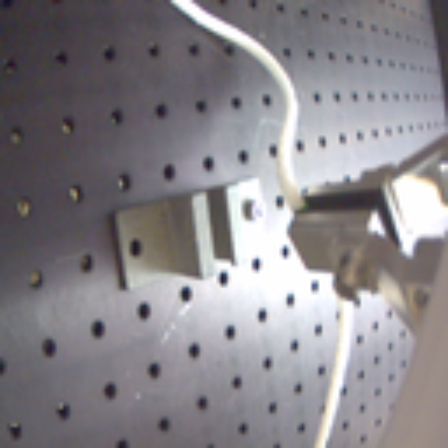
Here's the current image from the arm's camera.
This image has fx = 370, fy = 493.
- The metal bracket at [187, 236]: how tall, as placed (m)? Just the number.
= 0.029
